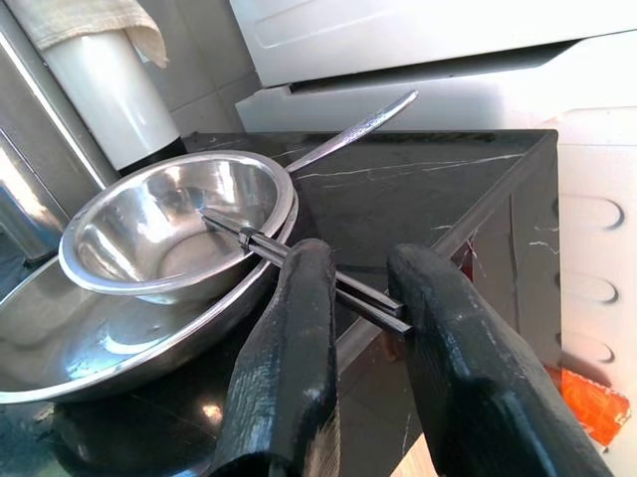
### Judging from the image, how far is the small steel bowl at [170, 234] from the thin dark metal utensil at [267, 244] in mm? No need to be exact.
Around 107mm, point to point.

### Is the small steel bowl at [170, 234] or is the thin dark metal utensil at [267, 244] the farther one from the camera?
The small steel bowl, it's more distant.

### Depth reading at point [455, 261] in mm? No need to be exact.
I'd estimate 222mm.

### Check whether the distance from the camera to the wide steel plate at [60, 348] is below 490mm.
yes

